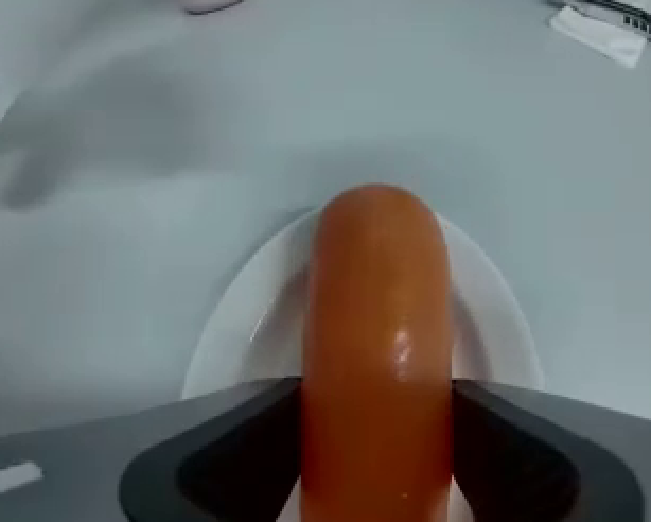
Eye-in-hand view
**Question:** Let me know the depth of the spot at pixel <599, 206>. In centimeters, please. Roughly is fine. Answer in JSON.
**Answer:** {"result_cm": 12}

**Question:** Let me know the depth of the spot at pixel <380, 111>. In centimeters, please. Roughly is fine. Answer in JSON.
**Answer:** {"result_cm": 17}

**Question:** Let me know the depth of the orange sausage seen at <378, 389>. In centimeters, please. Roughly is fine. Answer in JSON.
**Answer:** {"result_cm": 9}

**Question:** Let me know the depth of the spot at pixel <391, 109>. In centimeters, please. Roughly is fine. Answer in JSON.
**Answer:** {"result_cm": 17}

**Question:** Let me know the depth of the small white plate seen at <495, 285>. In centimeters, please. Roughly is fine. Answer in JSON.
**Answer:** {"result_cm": 11}

